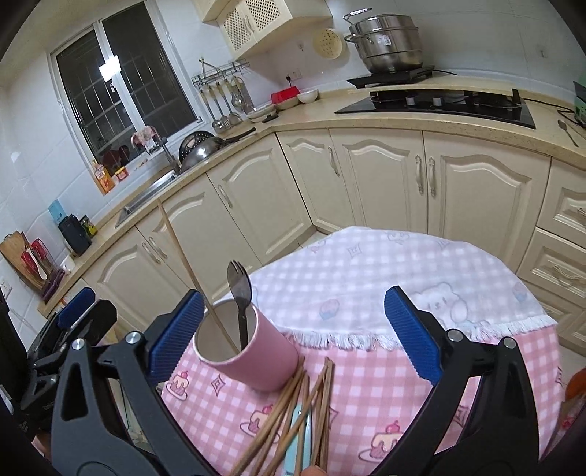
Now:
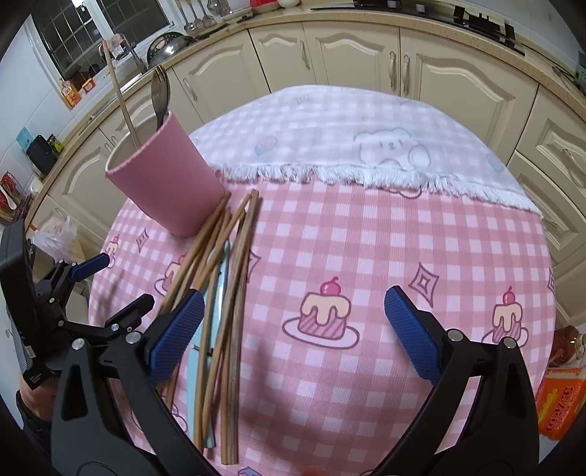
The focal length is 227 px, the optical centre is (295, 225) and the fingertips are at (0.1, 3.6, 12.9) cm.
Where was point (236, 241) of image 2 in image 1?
[318, 402]
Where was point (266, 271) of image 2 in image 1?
[344, 421]
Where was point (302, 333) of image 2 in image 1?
[373, 457]
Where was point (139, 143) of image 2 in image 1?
[222, 326]
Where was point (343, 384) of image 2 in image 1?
out of view
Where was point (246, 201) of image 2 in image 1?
[324, 372]
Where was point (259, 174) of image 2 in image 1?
[329, 341]
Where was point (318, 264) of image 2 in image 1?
[383, 414]
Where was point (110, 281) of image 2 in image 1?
[185, 413]
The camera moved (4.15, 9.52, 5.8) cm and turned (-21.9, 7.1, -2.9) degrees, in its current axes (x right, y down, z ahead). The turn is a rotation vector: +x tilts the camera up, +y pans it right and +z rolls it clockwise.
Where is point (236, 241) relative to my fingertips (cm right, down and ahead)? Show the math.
In image 1: (318, 402)
Lens distortion: too large to triangulate
Depth ≈ 20.0 cm
Right of the camera = (x − centre x) × depth ÷ focal length = (236 − 295) × 20.0 ÷ 227 = -5.2 cm
Down from the camera = (y − centre y) × depth ÷ focal length = (241 − 225) × 20.0 ÷ 227 = 1.4 cm
From the fingertips = (right, down, depth) − fingertips = (-5.2, 1.4, 20.0) − (0.1, 3.6, 12.9) = (-5.3, -2.2, 7.1) cm
Between the fingers? no
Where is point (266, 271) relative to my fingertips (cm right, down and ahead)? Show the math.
In image 1: (344, 421)
Lens distortion: too large to triangulate
Depth ≈ 18.2 cm
Right of the camera = (x − centre x) × depth ÷ focal length = (266 − 295) × 18.2 ÷ 227 = -2.3 cm
Down from the camera = (y − centre y) × depth ÷ focal length = (271 − 225) × 18.2 ÷ 227 = 3.7 cm
From the fingertips = (right, down, depth) − fingertips = (-2.3, 3.7, 18.2) − (0.1, 3.6, 12.9) = (-2.4, 0.1, 5.3) cm
Between the fingers? no
